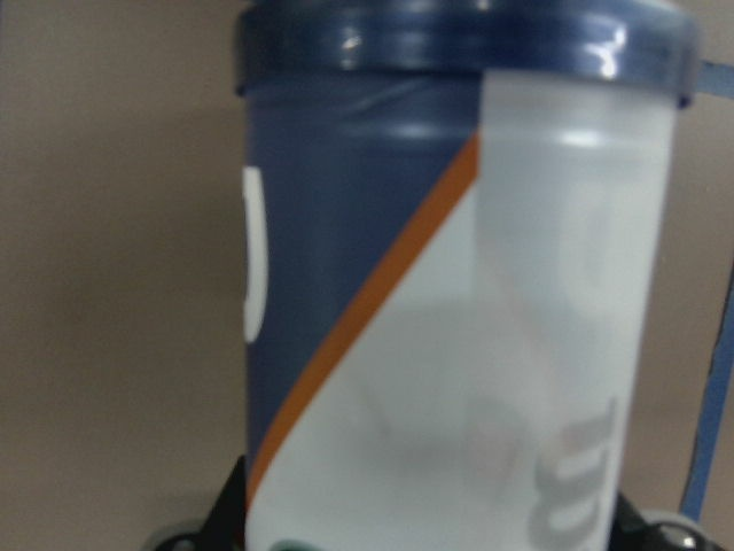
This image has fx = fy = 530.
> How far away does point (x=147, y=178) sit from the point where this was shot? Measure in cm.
approx. 14.5 cm
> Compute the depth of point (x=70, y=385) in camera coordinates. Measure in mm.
approx. 149 mm
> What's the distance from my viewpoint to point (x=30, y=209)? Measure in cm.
approx. 14.1 cm
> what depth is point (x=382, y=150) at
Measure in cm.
approx. 10.7 cm
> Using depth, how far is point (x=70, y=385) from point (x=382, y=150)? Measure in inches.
approx. 4.4 in
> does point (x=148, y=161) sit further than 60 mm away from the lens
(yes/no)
yes
